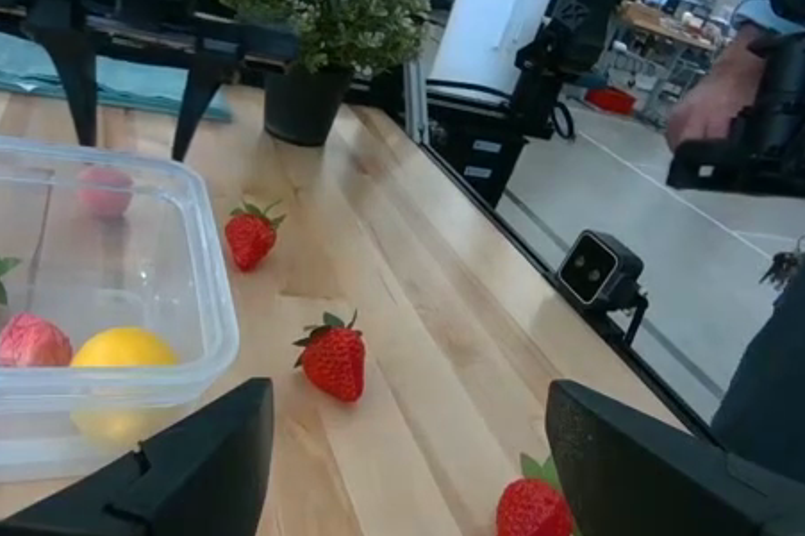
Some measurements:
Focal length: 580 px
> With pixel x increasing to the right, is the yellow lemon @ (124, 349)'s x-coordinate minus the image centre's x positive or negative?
negative
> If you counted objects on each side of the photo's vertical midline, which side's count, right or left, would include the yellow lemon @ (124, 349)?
left
